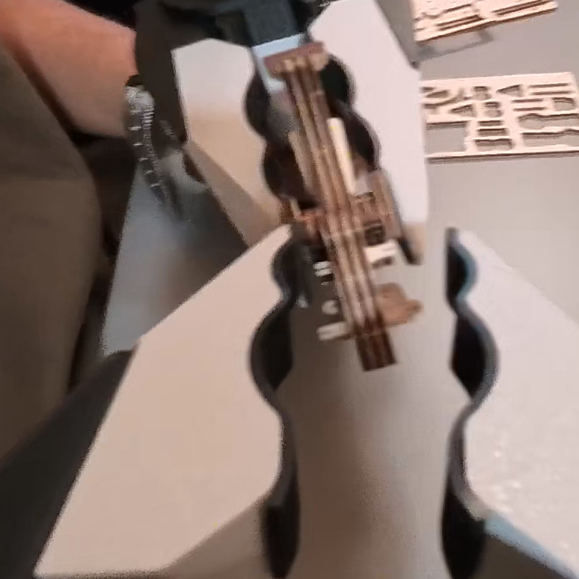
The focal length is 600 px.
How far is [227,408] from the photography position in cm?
8.5

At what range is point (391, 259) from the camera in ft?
0.50

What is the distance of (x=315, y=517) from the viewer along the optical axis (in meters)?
0.23

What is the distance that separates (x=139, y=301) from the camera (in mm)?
322

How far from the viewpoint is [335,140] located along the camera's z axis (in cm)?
15.9
